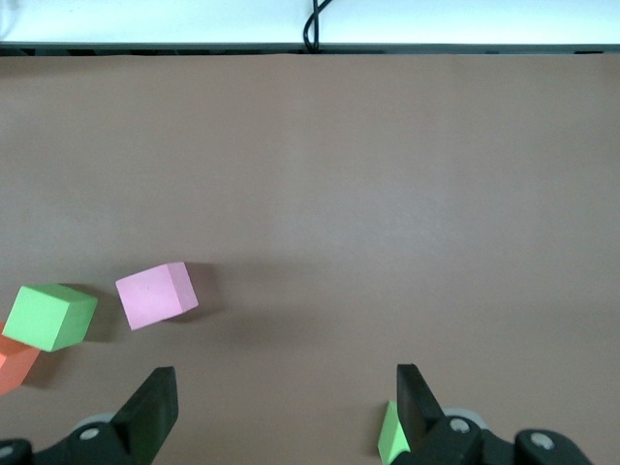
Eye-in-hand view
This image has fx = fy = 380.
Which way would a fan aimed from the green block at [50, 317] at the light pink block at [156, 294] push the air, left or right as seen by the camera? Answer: Right
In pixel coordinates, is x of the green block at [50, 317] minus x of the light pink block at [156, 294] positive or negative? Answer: Negative
